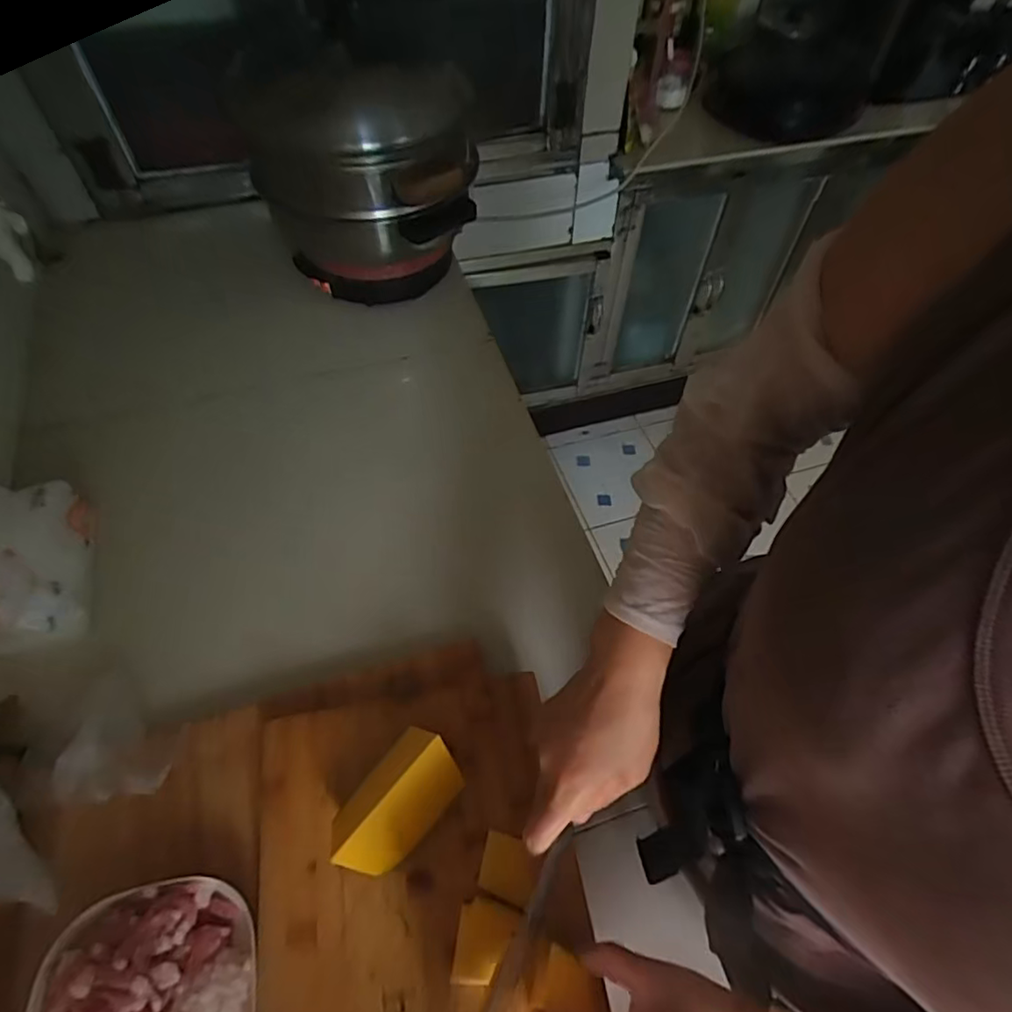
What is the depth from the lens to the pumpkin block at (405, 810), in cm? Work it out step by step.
Opposite edges: (439, 735), (333, 864)
True span across the view ~ 12.6 cm
Apparent span = sqrt((439 - 333)**2 + (864 - 735)**2) = 167 px
Focal length ~ 590 px
Depth = focal length * true span / apparent span = 590 * 12.6 / 167 = 44.5 cm
